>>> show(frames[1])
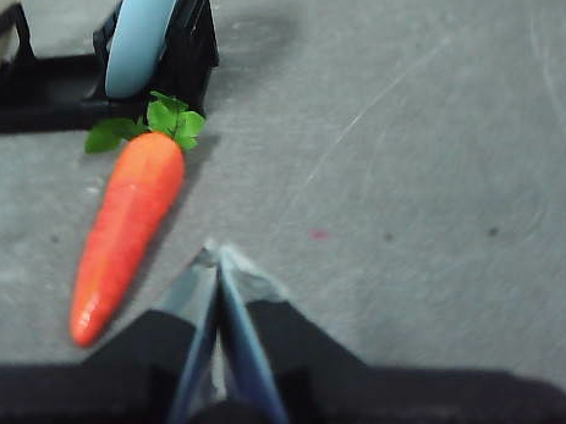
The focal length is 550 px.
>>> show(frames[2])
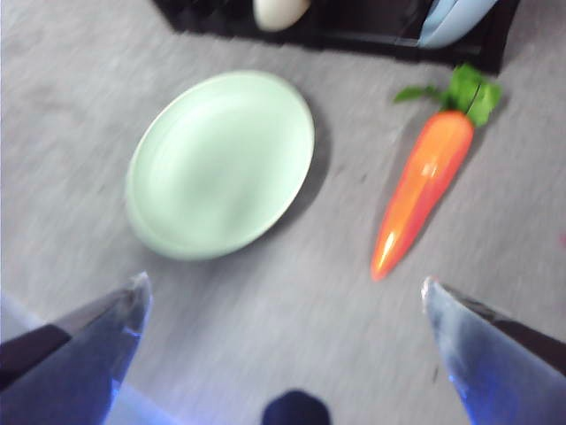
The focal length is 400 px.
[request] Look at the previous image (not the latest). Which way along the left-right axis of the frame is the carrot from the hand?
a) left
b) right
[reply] a) left
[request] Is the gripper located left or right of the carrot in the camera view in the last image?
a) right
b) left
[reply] b) left
